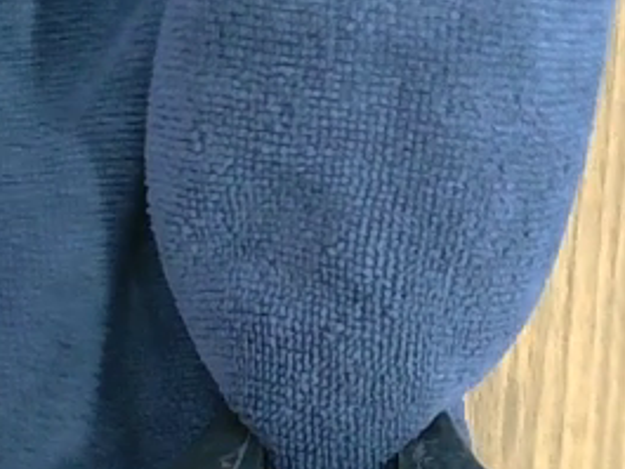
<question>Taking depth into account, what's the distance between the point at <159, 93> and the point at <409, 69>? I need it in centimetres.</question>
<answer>3 cm</answer>
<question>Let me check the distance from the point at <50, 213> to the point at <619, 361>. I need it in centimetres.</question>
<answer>14 cm</answer>
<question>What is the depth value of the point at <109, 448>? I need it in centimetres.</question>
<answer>14 cm</answer>
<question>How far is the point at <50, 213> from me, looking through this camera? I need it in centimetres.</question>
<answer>14 cm</answer>
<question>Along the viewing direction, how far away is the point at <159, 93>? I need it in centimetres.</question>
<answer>12 cm</answer>
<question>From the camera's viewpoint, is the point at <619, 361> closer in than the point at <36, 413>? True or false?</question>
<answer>false</answer>
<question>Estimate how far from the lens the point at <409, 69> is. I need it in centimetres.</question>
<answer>11 cm</answer>
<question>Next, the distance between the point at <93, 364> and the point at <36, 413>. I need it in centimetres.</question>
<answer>1 cm</answer>
